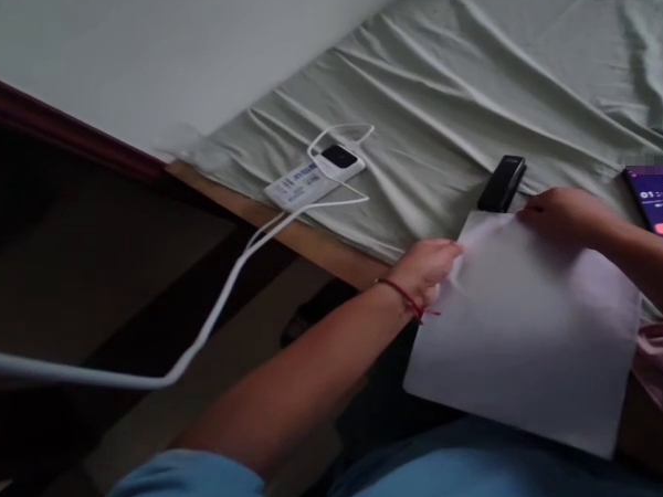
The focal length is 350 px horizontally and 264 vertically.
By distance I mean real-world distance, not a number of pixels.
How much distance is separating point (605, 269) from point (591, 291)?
3.4 centimetres

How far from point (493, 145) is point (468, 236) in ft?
0.642

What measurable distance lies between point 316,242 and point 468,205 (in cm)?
22.5

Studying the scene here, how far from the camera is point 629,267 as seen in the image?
0.239 metres

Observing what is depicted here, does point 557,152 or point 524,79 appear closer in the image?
point 557,152

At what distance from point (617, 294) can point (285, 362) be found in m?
0.319

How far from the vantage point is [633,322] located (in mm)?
272

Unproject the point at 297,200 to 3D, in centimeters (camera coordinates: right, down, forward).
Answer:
(-4.5, -9.0, 53.3)

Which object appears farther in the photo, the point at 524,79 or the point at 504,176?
the point at 524,79

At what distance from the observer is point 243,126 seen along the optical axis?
2.342 ft

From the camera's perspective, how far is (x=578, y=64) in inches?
17.25

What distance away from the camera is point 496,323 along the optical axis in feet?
1.111

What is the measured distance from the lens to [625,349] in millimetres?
273

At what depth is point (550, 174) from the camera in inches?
15.43

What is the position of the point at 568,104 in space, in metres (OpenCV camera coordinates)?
(0.337, -0.282, 0.417)

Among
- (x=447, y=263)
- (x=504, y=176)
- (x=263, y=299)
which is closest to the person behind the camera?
(x=447, y=263)

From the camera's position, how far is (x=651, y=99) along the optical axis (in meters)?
0.361

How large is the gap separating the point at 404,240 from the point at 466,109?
0.971ft

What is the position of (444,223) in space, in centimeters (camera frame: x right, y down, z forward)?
(14.2, -4.2, 43.2)

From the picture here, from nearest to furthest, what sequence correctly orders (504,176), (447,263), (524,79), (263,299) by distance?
(447,263) < (504,176) < (524,79) < (263,299)

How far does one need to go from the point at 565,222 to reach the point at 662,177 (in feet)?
0.590

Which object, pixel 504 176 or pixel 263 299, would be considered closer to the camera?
pixel 504 176

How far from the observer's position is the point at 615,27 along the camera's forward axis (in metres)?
0.434
